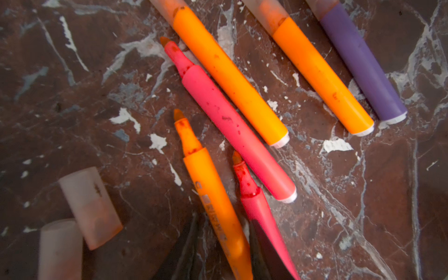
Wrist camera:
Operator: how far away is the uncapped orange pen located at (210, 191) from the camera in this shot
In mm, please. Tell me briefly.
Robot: It's roughly 85 mm from the lens.
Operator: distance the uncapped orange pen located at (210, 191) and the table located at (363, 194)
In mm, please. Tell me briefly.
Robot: They're about 128 mm apart.
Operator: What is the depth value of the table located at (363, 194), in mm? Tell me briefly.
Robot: 127 mm, roughly.
